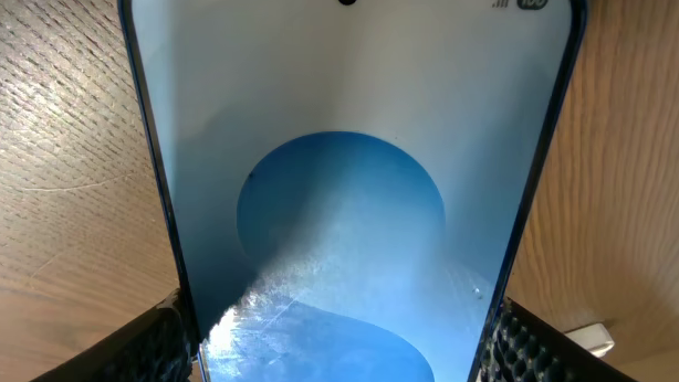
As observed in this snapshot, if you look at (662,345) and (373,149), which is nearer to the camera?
(373,149)

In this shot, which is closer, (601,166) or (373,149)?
(373,149)

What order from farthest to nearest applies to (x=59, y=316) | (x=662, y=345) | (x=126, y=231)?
(x=662, y=345), (x=59, y=316), (x=126, y=231)

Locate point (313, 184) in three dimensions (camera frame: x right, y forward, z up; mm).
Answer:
(-5, 74, 1)

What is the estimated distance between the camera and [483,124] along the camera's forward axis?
2.63 inches

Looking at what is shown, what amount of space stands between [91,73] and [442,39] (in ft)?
0.378

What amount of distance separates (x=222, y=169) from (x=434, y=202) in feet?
0.142

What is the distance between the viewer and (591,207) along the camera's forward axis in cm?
23.7

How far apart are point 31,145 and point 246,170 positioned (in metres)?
0.115

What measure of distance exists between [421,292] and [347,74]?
52 mm

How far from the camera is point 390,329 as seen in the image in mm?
90

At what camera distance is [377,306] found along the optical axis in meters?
0.087

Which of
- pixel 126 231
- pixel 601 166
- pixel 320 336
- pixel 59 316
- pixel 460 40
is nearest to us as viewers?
pixel 460 40

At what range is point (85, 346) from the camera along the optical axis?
262 millimetres

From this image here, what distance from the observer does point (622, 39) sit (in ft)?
0.465

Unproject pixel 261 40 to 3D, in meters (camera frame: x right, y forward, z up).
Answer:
(-0.013, 0.062, 0.026)

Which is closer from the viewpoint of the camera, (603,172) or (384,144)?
(384,144)

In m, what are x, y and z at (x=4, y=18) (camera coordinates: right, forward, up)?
(-0.095, 0.102, 0.049)

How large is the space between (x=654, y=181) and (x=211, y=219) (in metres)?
0.275

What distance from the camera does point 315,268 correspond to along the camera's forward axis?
0.083 m

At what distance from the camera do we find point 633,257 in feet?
1.048

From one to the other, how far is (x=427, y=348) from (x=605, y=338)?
50.9 cm

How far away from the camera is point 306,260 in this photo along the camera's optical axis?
3.22 inches
